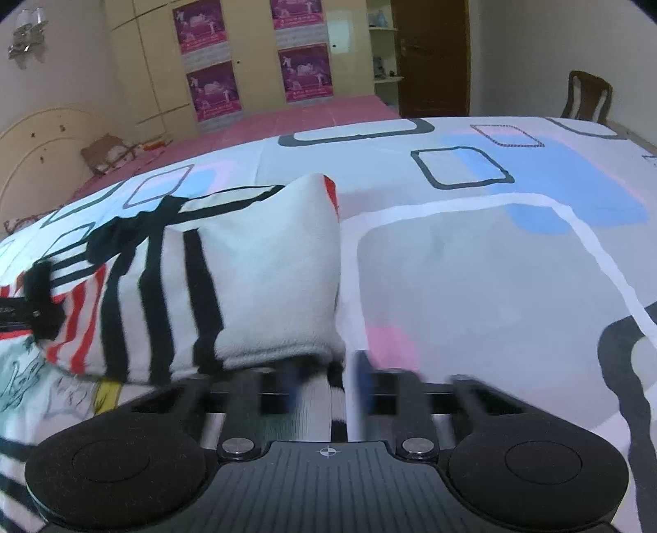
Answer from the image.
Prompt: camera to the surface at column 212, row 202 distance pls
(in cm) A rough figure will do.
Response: About 30 cm

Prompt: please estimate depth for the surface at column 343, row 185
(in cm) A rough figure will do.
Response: About 30 cm

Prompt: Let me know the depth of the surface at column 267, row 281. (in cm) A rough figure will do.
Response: About 19 cm

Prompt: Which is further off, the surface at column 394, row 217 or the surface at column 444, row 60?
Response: The surface at column 444, row 60

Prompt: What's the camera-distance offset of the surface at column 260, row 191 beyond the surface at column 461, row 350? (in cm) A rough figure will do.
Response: About 15 cm

